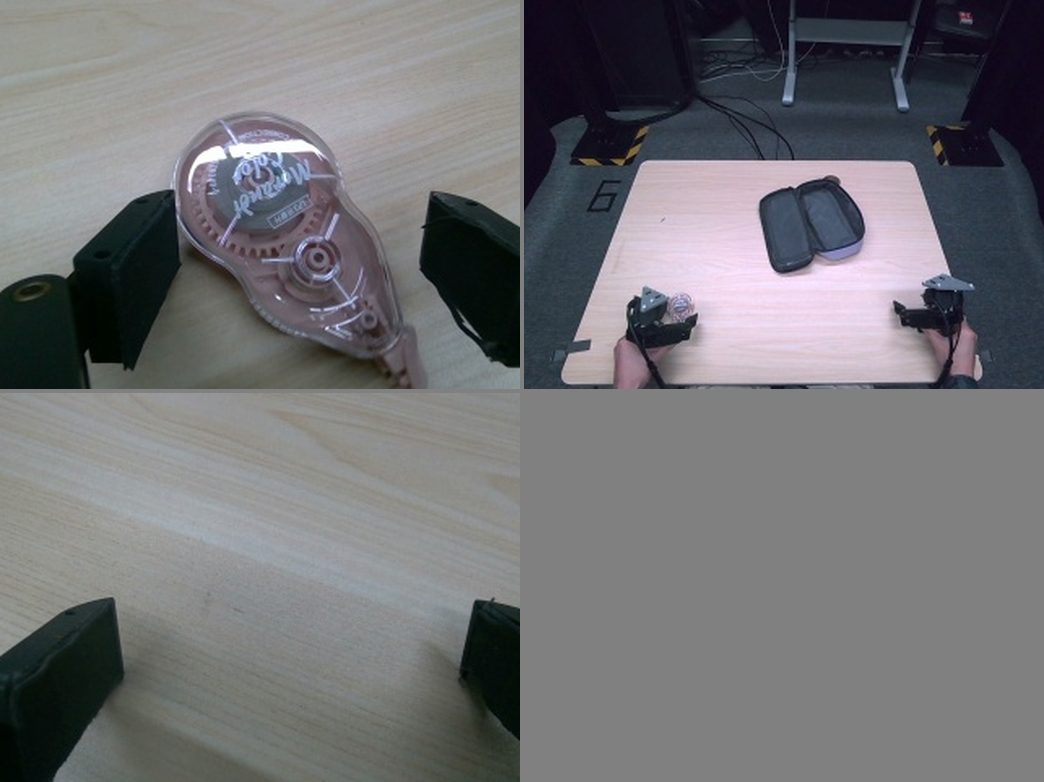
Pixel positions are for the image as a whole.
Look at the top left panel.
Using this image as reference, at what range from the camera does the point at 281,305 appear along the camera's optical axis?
9.9 cm

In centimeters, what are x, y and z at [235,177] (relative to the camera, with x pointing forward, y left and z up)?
(9.6, 0.7, 0.5)

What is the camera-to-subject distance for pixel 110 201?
0.380 feet

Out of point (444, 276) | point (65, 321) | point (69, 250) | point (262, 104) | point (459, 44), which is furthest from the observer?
point (459, 44)

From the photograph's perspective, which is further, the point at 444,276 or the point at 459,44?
the point at 459,44

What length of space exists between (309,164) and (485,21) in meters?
0.141

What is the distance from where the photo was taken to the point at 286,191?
95 mm

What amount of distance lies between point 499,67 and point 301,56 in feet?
0.297

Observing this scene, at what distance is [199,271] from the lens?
0.347 ft

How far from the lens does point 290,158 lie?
0.321 feet

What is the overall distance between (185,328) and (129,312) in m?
0.037

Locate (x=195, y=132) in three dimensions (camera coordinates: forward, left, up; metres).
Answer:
(0.129, 0.023, 0.023)

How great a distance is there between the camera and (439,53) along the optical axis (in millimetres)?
156

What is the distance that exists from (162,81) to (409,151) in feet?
0.324

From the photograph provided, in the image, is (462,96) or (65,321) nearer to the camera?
(65,321)

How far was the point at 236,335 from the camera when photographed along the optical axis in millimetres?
101

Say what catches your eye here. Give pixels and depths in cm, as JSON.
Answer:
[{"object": "pink correction tape dispenser", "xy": [288, 243], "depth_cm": 9.0}]

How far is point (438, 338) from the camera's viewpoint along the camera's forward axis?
0.104 metres
